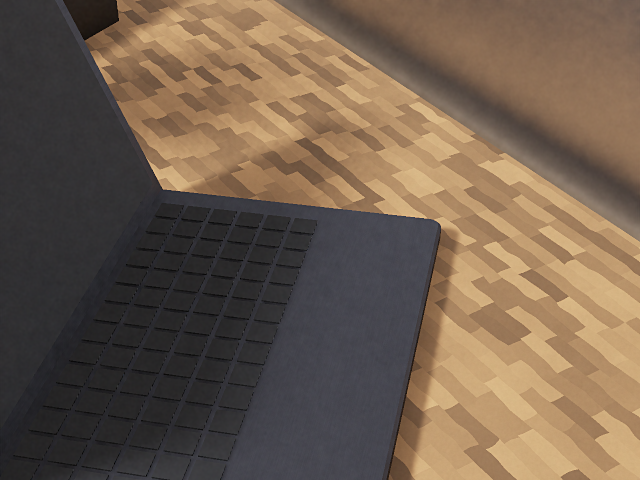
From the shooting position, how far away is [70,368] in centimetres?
64.3

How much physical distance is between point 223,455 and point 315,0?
60.7 centimetres

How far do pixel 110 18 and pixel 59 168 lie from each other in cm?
39.7

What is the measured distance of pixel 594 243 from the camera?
0.762 m

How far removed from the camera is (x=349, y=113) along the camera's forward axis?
91.2 cm

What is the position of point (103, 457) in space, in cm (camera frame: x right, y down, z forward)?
(-11.3, 11.3, 58.7)

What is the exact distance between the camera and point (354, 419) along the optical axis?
60.9cm

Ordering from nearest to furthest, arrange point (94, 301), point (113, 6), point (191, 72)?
point (94, 301), point (191, 72), point (113, 6)

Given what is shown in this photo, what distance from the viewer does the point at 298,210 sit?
30.53 inches

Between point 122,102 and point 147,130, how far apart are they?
2.12 inches

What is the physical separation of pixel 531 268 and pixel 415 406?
0.507ft

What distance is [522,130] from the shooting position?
877 millimetres

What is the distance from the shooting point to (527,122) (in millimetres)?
869

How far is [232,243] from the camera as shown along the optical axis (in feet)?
2.441

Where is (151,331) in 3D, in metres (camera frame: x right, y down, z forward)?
(-0.100, 0.054, 0.669)

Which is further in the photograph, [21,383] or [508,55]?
[508,55]

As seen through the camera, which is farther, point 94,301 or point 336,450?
point 94,301
